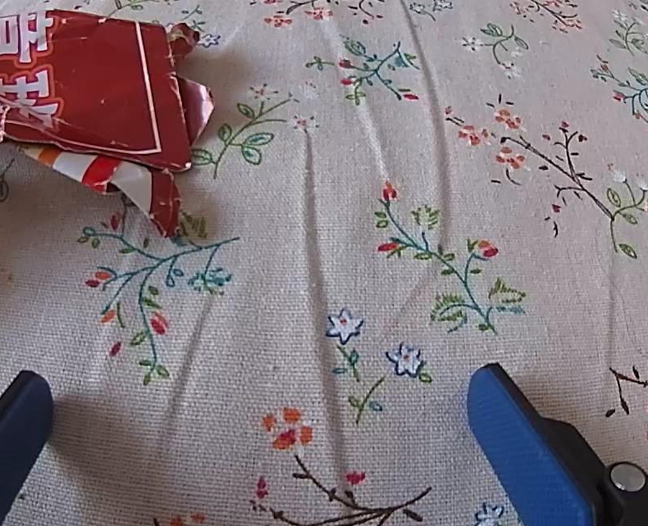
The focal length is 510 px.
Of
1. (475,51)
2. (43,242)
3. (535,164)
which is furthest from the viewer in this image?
(475,51)

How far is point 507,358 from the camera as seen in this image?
4.99 inches

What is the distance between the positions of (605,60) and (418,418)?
0.198 metres

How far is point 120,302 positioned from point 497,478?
0.330ft

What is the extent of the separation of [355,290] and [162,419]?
0.058m

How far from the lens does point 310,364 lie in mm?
121

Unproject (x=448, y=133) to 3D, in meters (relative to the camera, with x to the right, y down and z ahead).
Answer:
(0.043, -0.044, 0.166)

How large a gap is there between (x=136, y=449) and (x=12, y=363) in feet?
0.132

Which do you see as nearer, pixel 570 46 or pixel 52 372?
pixel 52 372

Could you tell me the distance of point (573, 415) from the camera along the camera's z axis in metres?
0.120

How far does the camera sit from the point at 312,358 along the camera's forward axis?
0.122 meters

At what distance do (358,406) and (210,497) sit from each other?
0.132 feet

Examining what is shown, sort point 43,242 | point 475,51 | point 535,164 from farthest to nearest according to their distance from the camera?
1. point 475,51
2. point 535,164
3. point 43,242

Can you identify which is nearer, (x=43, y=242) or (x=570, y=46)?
(x=43, y=242)

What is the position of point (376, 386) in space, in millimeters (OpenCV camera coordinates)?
(13, 30, 120)

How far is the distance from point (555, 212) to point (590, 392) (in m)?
0.059

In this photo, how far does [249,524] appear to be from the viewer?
0.327 ft

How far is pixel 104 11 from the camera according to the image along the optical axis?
0.188 metres

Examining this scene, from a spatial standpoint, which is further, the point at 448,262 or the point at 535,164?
the point at 535,164

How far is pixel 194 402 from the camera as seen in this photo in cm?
11.3

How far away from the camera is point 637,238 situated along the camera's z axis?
152 mm

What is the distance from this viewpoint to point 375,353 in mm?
124

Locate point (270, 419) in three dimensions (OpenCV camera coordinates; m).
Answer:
(-0.012, 0.036, 0.113)
